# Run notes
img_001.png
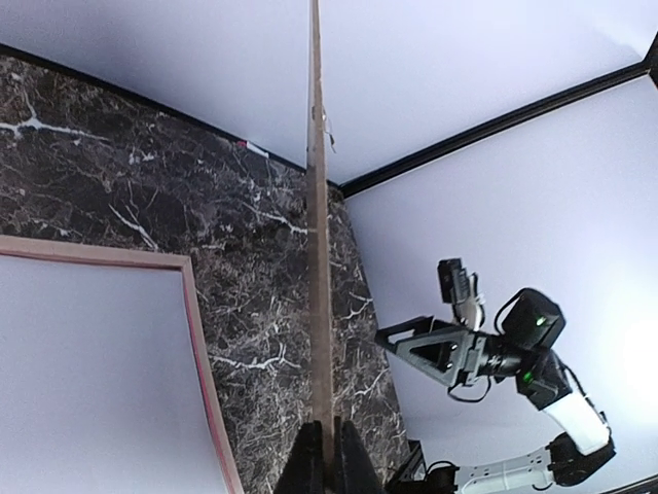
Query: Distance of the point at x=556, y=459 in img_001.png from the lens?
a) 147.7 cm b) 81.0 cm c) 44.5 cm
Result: c
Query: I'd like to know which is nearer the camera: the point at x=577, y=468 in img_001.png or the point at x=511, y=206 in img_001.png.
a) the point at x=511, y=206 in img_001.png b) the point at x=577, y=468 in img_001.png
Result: b
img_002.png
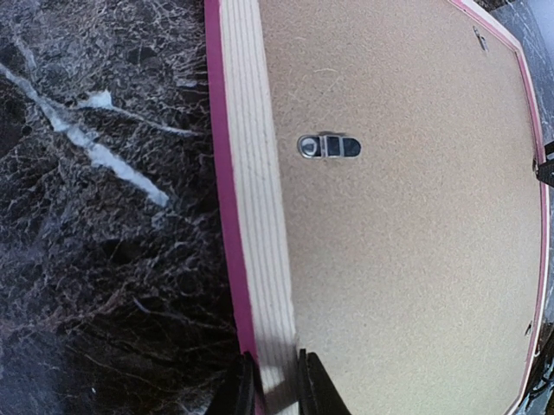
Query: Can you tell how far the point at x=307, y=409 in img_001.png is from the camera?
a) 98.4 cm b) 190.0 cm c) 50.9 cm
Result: c
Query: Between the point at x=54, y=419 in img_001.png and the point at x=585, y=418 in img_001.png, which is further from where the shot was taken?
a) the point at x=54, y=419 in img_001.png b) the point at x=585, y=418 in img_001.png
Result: b
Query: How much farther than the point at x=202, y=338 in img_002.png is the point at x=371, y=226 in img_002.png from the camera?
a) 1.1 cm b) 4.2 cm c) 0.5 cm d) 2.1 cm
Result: d
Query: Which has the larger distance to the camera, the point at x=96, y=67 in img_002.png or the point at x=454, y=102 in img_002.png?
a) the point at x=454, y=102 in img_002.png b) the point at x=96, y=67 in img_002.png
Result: a
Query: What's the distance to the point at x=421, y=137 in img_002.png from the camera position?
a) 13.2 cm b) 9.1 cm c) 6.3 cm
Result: a
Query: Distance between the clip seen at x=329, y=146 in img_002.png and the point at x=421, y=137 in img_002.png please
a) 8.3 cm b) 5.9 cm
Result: b
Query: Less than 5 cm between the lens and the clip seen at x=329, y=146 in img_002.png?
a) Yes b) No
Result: b
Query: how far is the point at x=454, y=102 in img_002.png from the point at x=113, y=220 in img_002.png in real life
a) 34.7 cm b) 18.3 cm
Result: b
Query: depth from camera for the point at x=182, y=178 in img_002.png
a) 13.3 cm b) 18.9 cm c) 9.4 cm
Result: c
